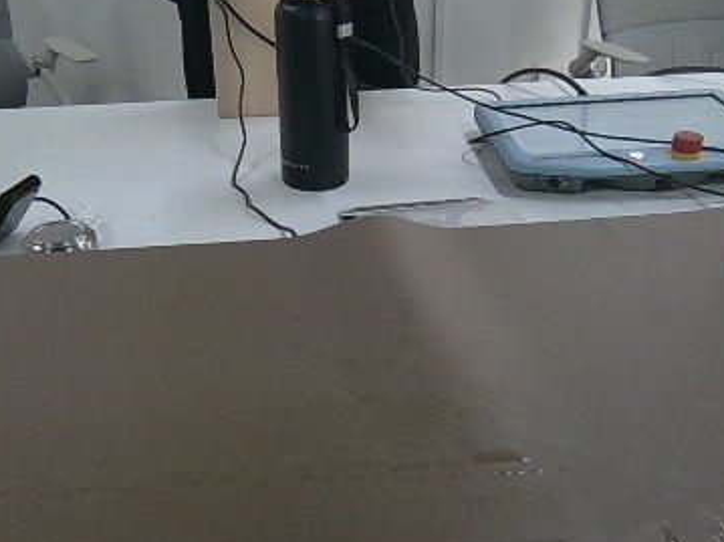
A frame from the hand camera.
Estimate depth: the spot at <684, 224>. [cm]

Around 61.6 centimeters

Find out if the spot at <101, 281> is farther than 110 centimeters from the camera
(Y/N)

N

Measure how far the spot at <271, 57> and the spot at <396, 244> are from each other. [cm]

Around 63.3 centimeters

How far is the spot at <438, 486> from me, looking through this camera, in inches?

Around 15.1 inches

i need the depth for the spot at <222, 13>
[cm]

Around 111.2 centimeters

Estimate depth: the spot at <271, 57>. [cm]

Around 114.2 centimeters

